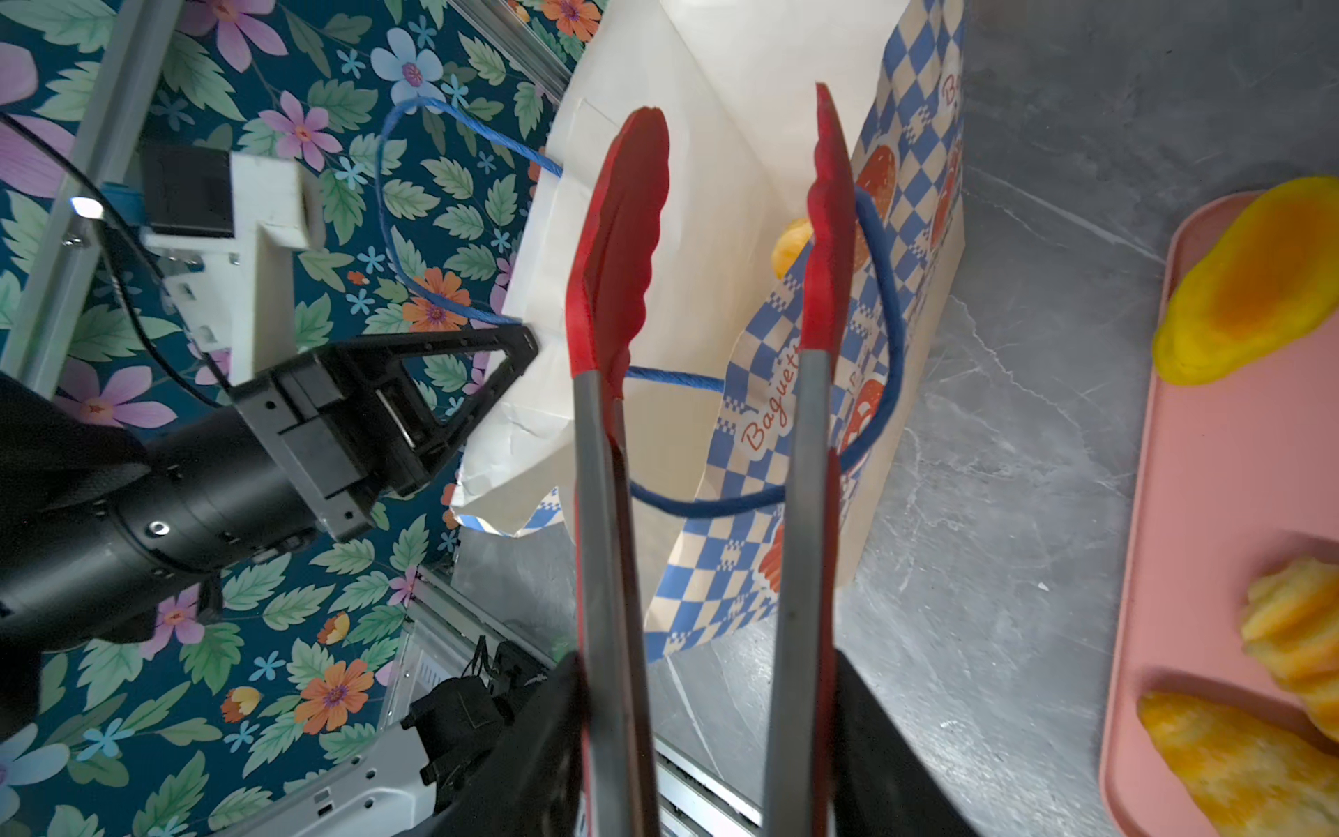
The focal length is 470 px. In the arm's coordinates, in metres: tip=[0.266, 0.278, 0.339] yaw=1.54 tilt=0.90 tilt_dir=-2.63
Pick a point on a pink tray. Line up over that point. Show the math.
Pink tray: at (1238, 460)
Going straight down, the gripper lands at: (695, 671)
Error right in the picture: about 0.178 m
Error up in the picture: about 0.065 m
Picture right, in the arm's axes = (cos(yaw), sin(yaw)) = (cos(1.54), sin(1.54)) = (0.031, 1.000)
Picture up, in the arm's axes = (-sin(yaw), cos(yaw)) = (-1.000, 0.031)
Move = error right * picture right + error up * picture up = 0.178 * (0.031, 1.000) + 0.065 * (-1.000, 0.031) = (-0.059, 0.180) m
New position = tip + move = (0.266, 0.278) + (-0.059, 0.180) = (0.207, 0.458) m
Length of the move = sqrt((-0.059)^2 + 0.180^2) = 0.189 m
Lined up before moving (within 0.02 m)? 0.189 >= 0.02, so no
